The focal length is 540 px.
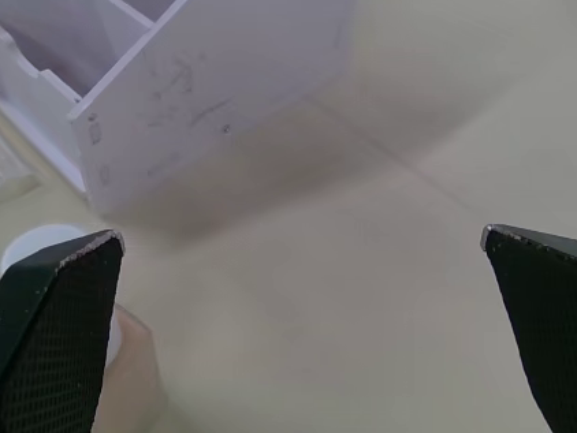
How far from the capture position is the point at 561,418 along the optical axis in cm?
8.1

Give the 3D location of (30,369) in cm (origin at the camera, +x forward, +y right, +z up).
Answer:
(6.1, -3.0, -1.8)

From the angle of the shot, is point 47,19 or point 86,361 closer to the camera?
point 86,361

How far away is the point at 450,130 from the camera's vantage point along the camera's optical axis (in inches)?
13.59

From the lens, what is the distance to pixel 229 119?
0.303 meters

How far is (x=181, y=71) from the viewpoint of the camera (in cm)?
25.0

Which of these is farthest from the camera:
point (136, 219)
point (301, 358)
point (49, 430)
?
point (136, 219)

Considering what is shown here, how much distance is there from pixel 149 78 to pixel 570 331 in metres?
0.205

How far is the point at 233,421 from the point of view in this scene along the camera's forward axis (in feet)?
0.706

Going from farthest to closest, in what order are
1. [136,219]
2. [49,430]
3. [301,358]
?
[136,219] > [301,358] > [49,430]

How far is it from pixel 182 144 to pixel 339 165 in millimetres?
93

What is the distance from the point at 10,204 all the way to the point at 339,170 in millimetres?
182

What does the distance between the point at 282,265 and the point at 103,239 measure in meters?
0.181

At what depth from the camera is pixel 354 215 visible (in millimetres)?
294

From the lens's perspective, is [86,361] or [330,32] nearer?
[86,361]

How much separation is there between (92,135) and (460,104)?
0.794ft

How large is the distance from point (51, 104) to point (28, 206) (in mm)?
60

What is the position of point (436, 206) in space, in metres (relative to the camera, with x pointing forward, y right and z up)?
(0.303, 0.082, 0.006)

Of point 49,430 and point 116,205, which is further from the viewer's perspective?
point 116,205

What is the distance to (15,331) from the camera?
6.1 cm

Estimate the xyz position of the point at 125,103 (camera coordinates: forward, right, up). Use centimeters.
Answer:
(23.6, -7.3, 5.1)

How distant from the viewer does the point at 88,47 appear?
1.036 feet

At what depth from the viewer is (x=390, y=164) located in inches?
12.63
